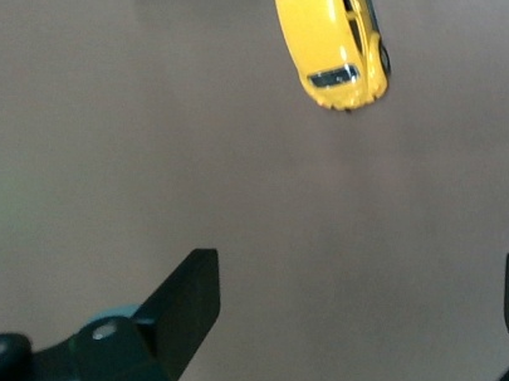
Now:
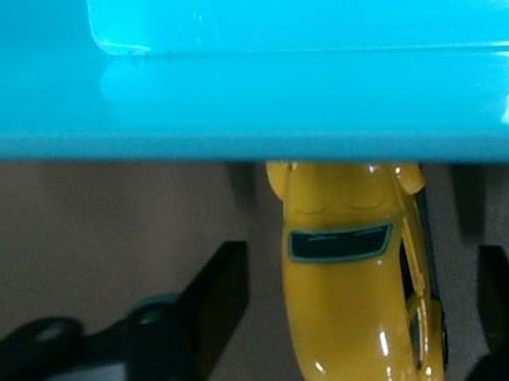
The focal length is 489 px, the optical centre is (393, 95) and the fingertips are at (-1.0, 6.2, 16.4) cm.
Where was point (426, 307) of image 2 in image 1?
[364, 25]
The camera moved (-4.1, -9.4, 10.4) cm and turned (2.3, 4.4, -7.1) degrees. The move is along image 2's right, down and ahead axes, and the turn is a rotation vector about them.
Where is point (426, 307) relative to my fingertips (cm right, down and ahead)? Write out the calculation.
Match in image 1: (364, 25)
Lens distortion: small
Corrected for the turn = (364, 25) rotated by (-2.3, -4.4, 7.1) degrees = (334, 39)
Shift in y = 39 − 307 = -268 px
Pixels from centre = 39 − 95 = -56 px
Depth = (focal length × move down − pixels from centre × move ahead) ÷ shift = (489 × (-9.4) − (-56) × 10.4) ÷ (-268) = (-4596.6 − (-582.4)) ÷ (-268) = -4014.2 ÷ (-268) = 15.0 cm
Right of the camera = (x − centre x) × depth ÷ focal length = (426 − 393) × 15.0 ÷ 489 = 1.0 cm
Down from the camera = (y − centre y) × depth ÷ focal length = (307 − 95) × 15.0 ÷ 489 = 6.5 cm
Offset = (right, down, depth) − fingertips = (1.0, 6.5, 15.0) − (-1.0, 6.2, 16.4) = (2.0, 0.3, -1.4) cm
Would closing now pinch that exact spot? maybe
